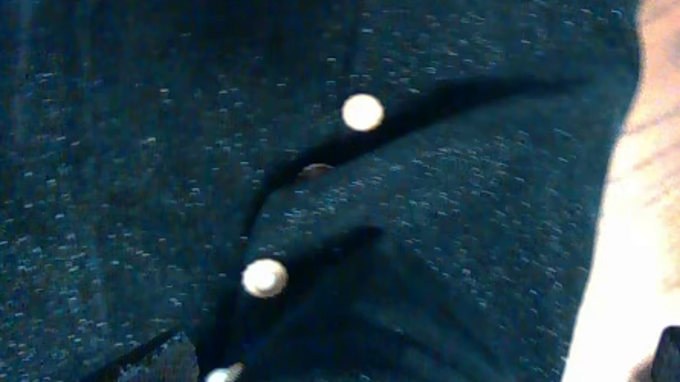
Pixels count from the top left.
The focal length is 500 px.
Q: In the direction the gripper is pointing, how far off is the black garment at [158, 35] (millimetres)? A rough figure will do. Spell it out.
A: Two hundred thirty-five millimetres
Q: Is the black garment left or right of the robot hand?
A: Left
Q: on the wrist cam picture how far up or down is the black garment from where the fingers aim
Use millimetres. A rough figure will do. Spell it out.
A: Up nineteen millimetres
